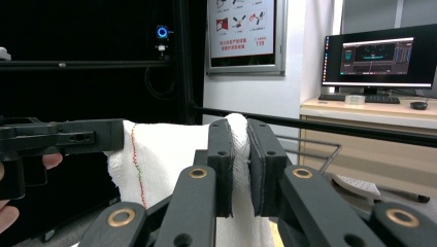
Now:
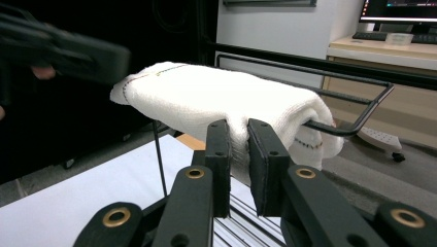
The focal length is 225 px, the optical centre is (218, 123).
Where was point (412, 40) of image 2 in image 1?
[365, 100]
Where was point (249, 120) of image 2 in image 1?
moved
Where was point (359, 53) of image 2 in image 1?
[326, 111]
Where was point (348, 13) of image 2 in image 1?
[312, 80]
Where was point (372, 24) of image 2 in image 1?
[332, 87]
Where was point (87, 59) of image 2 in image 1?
moved
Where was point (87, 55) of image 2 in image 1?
moved
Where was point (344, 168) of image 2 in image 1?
hidden
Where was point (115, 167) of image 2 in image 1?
hidden
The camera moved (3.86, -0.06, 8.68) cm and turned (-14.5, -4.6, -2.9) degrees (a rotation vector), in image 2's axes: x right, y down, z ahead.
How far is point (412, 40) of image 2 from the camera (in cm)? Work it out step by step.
Match in image 1: (365, 100)
Lens distortion: small
With the camera's turn undone = (365, 100) rotated by (14.5, 4.6, 2.9) degrees = (405, 45)
Disparity in x = 405 − 412 = -7 px, too small to triangulate
Depth ≈ 110.8 cm
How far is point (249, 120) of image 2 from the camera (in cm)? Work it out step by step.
Match in image 1: it moved, so can't triangulate
Depth ≈ 9.9 cm
